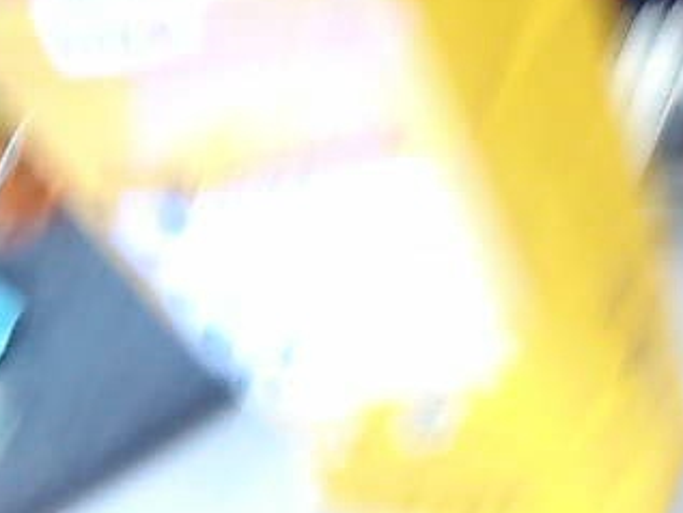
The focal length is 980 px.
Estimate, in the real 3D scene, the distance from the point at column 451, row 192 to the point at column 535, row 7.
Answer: About 2.4 inches
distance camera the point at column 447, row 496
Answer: About 14.5 inches
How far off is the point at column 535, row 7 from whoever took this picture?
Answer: About 10.9 inches
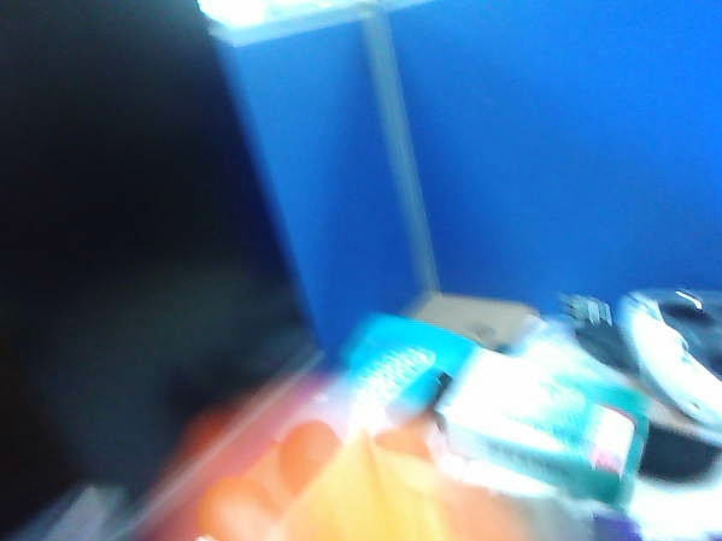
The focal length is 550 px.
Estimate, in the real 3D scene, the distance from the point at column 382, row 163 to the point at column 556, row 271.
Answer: About 10.8 inches
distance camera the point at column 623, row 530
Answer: About 16.3 inches
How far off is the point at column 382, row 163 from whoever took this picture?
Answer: About 29.9 inches
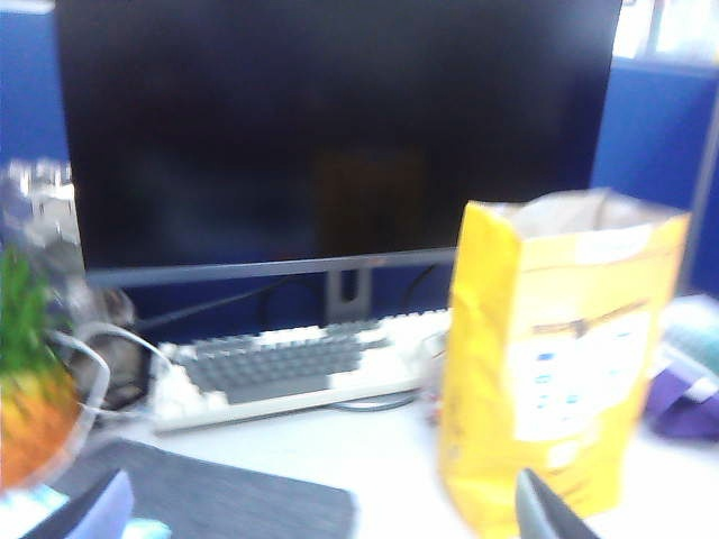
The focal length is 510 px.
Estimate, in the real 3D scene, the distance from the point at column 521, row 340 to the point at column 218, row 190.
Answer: About 13.5 inches
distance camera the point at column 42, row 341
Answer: About 18.8 inches
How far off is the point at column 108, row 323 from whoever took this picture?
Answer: About 22.8 inches
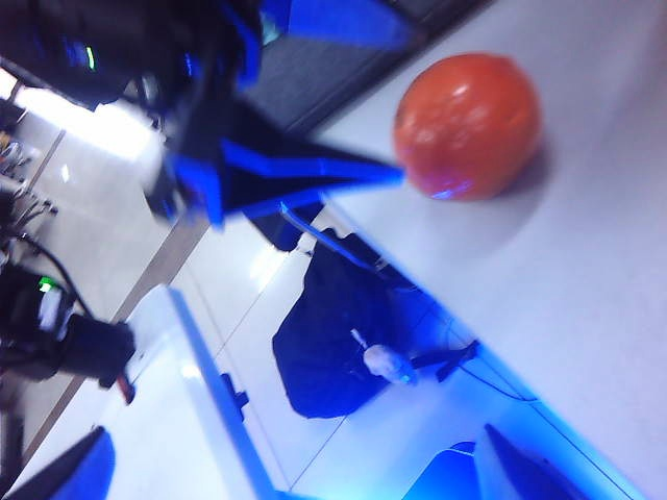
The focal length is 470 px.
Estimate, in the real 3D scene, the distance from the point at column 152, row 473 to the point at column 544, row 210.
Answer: About 15.1 inches
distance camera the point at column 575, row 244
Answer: About 9.6 inches
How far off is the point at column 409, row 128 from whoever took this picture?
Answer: About 10.0 inches
